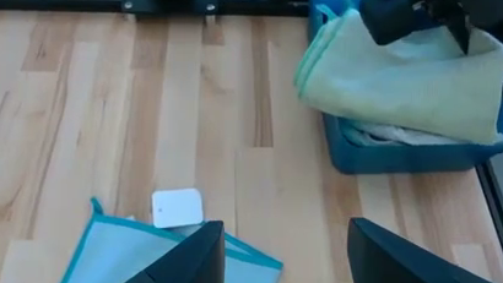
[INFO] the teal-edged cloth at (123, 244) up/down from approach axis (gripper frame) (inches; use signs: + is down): 6
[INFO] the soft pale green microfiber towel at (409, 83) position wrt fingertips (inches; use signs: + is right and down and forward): (6, 0, 11)
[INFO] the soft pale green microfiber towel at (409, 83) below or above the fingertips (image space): above
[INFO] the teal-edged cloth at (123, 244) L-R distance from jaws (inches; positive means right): -5
